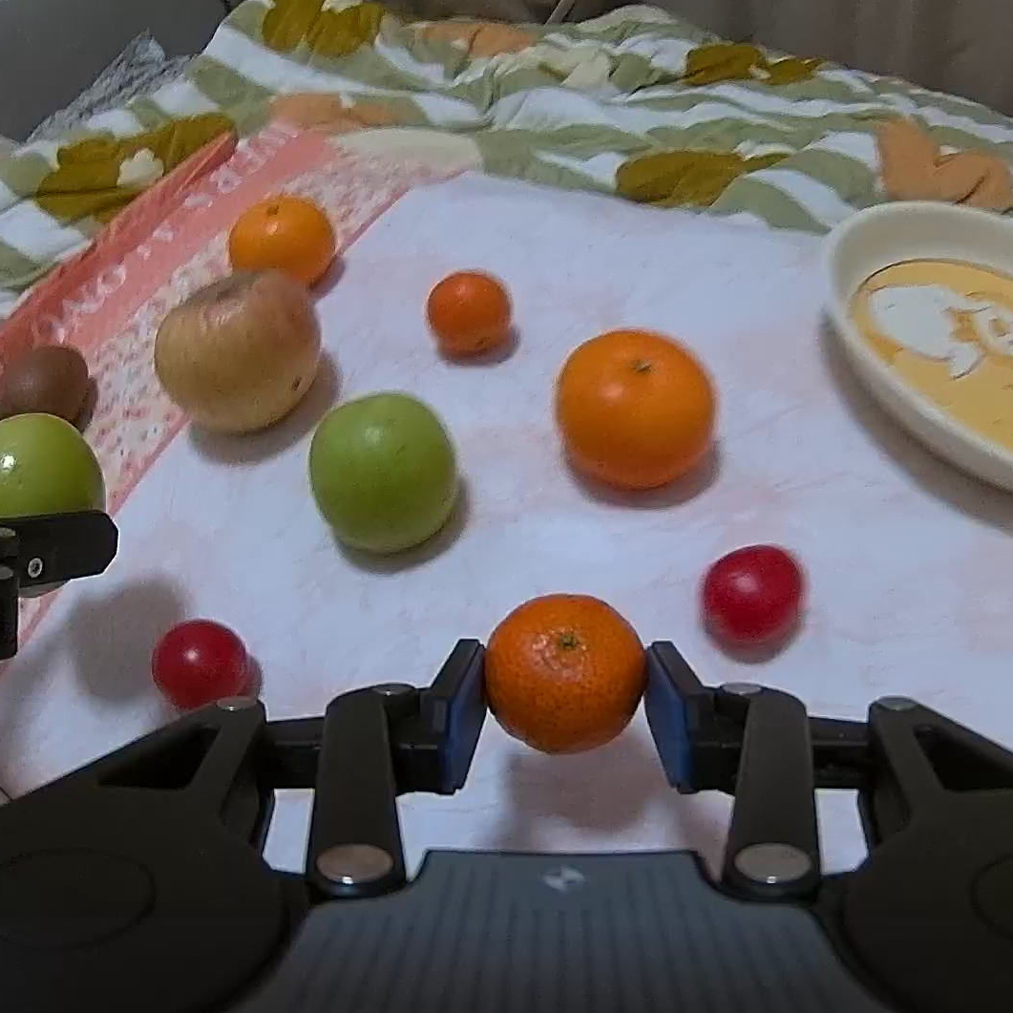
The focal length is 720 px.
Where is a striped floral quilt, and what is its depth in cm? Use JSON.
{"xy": [648, 132], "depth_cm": 86.8}
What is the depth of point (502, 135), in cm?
85.1
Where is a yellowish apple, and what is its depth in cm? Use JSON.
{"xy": [238, 351], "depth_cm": 25.0}
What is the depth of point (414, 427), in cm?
22.9
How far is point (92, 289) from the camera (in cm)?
37.7
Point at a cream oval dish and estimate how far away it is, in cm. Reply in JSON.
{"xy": [858, 265], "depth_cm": 32.1}
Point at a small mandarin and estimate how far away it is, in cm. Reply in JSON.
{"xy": [564, 671], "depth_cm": 12.9}
